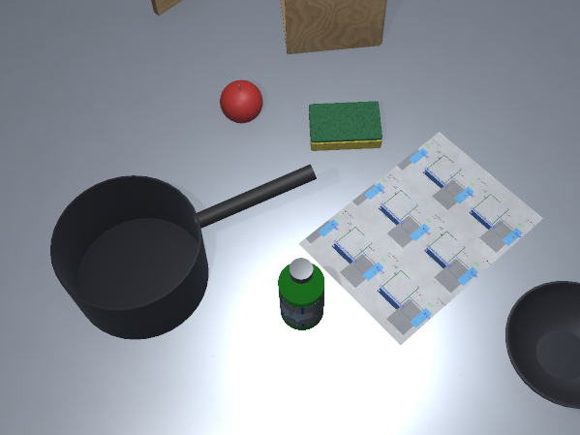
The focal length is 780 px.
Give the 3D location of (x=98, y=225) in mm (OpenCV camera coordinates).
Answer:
(-280, 11, 1141)

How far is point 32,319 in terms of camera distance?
1104 mm

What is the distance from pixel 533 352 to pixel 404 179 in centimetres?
31.7

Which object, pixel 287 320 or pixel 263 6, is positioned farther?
pixel 263 6

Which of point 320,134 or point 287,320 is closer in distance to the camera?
point 287,320

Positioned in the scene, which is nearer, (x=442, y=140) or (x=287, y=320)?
(x=287, y=320)

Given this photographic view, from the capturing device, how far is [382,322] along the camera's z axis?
3.578 feet

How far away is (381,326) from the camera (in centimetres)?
108.8

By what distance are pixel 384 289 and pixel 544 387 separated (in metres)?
0.25

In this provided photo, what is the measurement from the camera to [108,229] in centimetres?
116.6

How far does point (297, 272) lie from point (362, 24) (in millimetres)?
500

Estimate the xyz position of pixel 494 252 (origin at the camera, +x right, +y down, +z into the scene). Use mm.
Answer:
(296, 51, 1139)

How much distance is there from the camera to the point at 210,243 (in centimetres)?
115.6

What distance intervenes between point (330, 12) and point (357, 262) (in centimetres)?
40.8

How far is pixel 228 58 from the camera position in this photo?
132.5 centimetres

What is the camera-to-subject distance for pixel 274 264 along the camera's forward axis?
113.8 cm

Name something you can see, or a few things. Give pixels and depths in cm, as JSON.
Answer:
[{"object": "pot", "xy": [142, 251], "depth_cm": 114.7}, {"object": "sponge", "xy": [345, 126], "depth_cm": 121.6}, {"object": "bowl", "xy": [573, 345], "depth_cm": 106.5}]

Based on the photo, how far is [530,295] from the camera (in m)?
1.06
